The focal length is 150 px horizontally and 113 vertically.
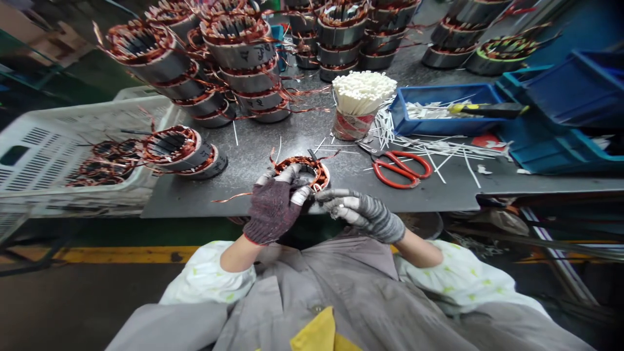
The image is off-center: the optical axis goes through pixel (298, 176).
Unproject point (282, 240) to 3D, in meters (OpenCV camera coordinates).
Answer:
(-0.118, 0.616, 1.113)

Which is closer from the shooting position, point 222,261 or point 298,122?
point 222,261

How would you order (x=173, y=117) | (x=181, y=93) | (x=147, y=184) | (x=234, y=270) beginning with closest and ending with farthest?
(x=234, y=270) < (x=181, y=93) < (x=147, y=184) < (x=173, y=117)

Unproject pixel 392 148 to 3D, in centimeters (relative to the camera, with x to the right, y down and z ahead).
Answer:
(22.8, -8.9, 37.6)

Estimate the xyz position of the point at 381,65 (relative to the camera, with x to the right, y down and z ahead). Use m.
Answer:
(0.277, -0.489, 0.517)

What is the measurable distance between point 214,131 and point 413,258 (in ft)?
1.96

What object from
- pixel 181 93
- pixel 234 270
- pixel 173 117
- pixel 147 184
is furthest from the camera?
pixel 173 117

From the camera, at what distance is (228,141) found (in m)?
0.44

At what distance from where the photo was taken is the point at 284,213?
0.23 m

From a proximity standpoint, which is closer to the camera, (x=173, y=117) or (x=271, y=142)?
(x=271, y=142)

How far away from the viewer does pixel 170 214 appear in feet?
1.17

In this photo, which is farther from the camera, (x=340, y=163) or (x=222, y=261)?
(x=340, y=163)

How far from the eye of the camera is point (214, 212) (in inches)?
13.80

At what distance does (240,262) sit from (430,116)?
56.1 cm

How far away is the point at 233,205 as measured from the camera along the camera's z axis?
1.146ft

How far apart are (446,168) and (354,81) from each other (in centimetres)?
30.9

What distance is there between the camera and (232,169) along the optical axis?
39.0cm

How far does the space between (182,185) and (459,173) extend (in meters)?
0.64

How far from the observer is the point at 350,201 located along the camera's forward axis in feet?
0.73

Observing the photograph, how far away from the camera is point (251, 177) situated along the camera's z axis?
37.3 cm

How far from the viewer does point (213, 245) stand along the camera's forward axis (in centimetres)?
31.2

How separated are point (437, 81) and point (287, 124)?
1.586 ft

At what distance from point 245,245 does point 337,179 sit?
0.788 ft
